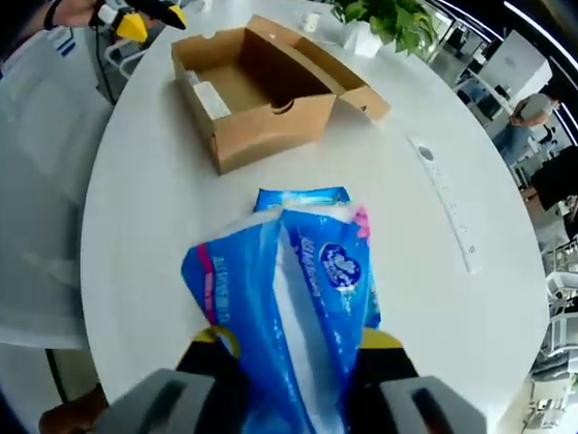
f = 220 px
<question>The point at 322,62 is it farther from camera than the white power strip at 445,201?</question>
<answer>yes</answer>
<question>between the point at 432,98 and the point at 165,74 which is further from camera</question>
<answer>the point at 432,98</answer>
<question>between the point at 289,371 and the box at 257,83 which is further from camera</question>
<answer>the box at 257,83</answer>
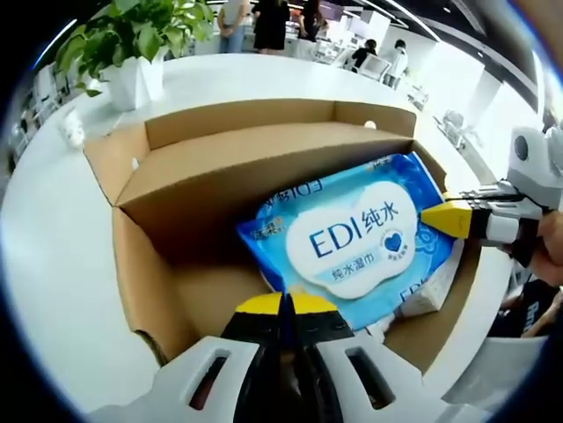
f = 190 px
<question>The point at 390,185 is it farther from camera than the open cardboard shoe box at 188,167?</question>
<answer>yes</answer>
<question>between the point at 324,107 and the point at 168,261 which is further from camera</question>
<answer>the point at 324,107</answer>
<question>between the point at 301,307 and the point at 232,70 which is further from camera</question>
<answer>the point at 232,70</answer>
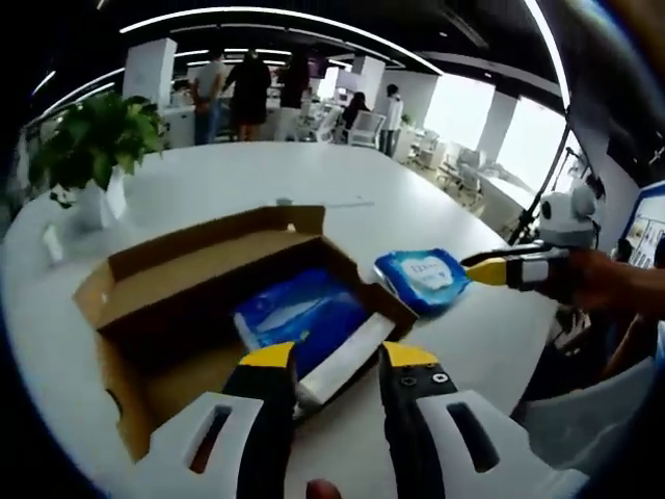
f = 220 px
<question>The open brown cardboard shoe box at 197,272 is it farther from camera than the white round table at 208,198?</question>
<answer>no</answer>
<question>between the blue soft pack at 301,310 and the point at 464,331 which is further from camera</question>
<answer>the point at 464,331</answer>
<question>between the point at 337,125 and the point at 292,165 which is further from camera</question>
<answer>the point at 337,125</answer>
